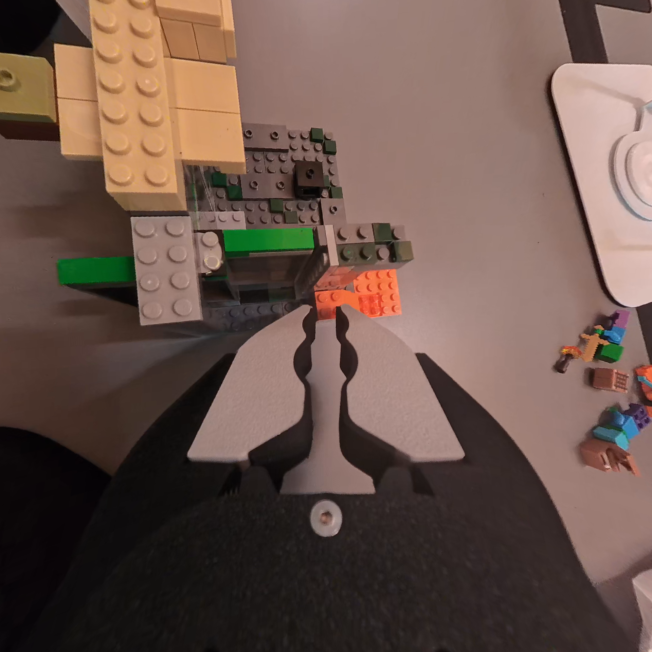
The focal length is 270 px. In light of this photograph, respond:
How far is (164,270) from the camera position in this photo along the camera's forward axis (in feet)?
0.273

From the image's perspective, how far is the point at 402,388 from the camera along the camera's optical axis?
0.267 ft

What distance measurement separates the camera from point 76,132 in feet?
0.244

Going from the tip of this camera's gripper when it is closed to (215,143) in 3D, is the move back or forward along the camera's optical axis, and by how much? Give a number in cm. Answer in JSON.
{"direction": "back", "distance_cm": 6.1}

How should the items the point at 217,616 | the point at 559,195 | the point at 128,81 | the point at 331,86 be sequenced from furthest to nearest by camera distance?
the point at 559,195
the point at 331,86
the point at 128,81
the point at 217,616

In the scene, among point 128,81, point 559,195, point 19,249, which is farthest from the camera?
point 559,195

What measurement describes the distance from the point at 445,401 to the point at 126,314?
0.164 m

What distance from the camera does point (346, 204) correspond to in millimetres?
189

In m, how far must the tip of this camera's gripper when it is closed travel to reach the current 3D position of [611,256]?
0.274

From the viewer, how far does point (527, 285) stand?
0.221m

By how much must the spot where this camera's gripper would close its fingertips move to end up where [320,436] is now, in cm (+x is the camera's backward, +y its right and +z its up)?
(-2.7, -0.4, -7.8)

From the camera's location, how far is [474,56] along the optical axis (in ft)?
0.747

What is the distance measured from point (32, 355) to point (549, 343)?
1.114 ft

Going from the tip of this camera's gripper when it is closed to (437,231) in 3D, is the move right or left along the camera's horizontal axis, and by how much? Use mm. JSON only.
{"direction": "right", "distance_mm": 83}

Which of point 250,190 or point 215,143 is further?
point 250,190

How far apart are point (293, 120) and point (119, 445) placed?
224 millimetres

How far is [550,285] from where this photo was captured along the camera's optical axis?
0.226 m

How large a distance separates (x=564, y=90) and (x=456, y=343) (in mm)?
256

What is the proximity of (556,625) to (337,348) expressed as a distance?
5.71 inches

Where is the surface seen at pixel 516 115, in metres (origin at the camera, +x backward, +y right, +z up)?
(-0.234, 0.162, 0.180)

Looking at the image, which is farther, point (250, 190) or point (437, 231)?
point (437, 231)

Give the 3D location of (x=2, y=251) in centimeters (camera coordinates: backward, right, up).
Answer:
(-14.0, -16.6, 3.8)

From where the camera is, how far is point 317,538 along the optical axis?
47mm

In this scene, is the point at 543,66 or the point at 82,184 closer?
the point at 82,184

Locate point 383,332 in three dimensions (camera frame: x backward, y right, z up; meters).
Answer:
(-0.106, 0.022, -0.003)

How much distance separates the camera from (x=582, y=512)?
8.41 inches

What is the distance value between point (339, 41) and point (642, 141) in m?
0.295
